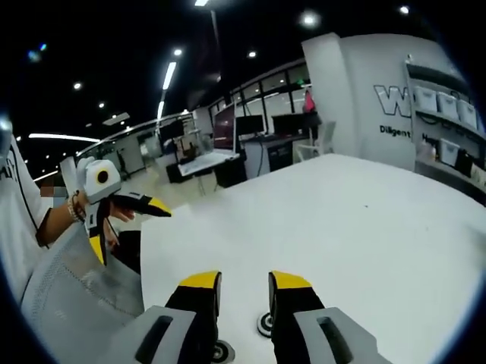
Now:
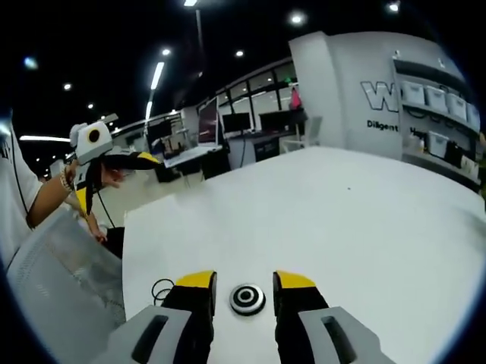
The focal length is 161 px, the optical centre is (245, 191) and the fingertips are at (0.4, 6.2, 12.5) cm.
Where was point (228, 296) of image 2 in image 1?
[255, 320]
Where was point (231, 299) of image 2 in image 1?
[259, 323]
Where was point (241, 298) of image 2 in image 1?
[267, 323]
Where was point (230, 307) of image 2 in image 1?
[257, 330]
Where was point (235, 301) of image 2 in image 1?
[262, 326]
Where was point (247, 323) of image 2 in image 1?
[268, 342]
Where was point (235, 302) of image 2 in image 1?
[263, 326]
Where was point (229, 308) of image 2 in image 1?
[254, 330]
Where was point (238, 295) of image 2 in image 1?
[265, 321]
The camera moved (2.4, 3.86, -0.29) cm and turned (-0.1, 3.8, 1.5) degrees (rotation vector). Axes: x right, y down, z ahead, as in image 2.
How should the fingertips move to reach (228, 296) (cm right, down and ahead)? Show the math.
In image 1: (255, 320)
Lens distortion: too large to triangulate
Depth ≈ 18.2 cm
Right of the camera ≈ -2.2 cm
Down from the camera ≈ 14.1 cm
From the fingertips = (right, down, depth) − fingertips = (-2.2, 14.1, 18.2) − (0.4, 6.2, 12.5) = (-2.6, 7.9, 5.7) cm
Between the fingers? no
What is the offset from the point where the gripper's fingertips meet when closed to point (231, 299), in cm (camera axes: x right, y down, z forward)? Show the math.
In image 1: (259, 323)
Lens distortion: too large to triangulate
Depth ≈ 16.1 cm
Right of the camera ≈ -1.6 cm
Down from the camera ≈ 12.8 cm
From the fingertips = (right, down, depth) − fingertips = (-1.6, 12.8, 16.1) − (0.4, 6.2, 12.5) = (-2.0, 6.6, 3.6) cm
Between the fingers? no
